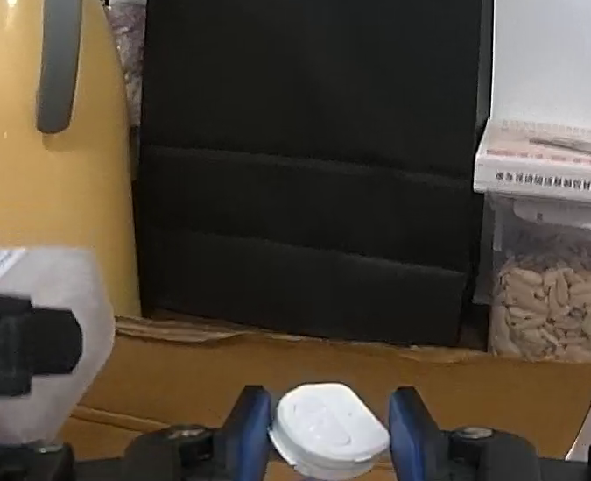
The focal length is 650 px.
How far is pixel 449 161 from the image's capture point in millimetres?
404

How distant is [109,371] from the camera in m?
0.34

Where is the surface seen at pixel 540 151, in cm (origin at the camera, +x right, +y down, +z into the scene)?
(14.7, -5.4, 37.1)

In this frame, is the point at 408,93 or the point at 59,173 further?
the point at 408,93

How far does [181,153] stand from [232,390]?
0.714ft

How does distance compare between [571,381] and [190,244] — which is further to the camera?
[190,244]

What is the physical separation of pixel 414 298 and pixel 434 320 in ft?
0.07

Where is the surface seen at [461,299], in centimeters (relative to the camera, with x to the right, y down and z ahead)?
(11.1, 3.9, 42.4)

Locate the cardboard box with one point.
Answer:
(356, 361)

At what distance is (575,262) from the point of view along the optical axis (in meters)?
0.38

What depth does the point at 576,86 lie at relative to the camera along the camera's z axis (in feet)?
1.54

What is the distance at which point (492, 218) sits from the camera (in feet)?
1.40

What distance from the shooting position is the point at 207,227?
0.49 meters

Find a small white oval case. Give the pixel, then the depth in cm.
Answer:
[327,426], 13.2 cm

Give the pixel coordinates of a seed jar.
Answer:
[567, 283]

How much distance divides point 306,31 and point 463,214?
16.2 centimetres

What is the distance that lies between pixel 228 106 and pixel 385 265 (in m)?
0.16

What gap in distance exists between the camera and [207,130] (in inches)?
18.58

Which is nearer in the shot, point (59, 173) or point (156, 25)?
point (59, 173)

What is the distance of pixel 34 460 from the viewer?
3.41 inches
